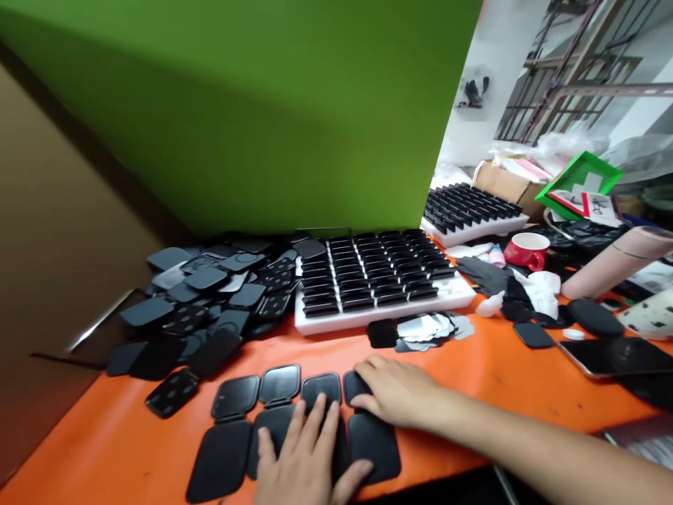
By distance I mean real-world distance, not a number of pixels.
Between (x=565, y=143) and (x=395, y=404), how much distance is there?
3.211 ft

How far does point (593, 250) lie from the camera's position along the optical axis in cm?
47.0

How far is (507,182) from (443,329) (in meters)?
0.663

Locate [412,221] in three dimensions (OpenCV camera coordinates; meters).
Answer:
(0.211, -0.112, 0.573)

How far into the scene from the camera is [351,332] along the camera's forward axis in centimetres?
42.4

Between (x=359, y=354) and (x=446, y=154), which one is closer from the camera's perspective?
(x=359, y=354)

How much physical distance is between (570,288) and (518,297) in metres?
0.116

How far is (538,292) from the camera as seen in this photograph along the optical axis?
409 mm

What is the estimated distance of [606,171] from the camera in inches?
19.45

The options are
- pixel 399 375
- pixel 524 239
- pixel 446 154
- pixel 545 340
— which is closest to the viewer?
pixel 399 375

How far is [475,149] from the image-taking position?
35.49 inches

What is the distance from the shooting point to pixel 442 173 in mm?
804

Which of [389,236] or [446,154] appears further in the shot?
[446,154]

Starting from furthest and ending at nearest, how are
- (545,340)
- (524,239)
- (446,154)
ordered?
(446,154) > (524,239) > (545,340)

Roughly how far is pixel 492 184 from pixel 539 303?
579 mm

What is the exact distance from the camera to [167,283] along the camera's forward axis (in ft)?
1.668

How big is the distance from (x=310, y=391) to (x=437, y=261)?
38.0cm

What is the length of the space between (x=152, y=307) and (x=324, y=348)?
0.323 metres

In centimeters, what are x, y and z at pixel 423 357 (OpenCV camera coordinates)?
(15.3, 24.2, 36.4)

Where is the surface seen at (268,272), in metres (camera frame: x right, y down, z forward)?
(-0.139, 0.058, 0.519)

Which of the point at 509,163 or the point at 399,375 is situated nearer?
the point at 399,375

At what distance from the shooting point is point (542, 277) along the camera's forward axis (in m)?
0.426

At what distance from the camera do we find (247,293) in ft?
1.553
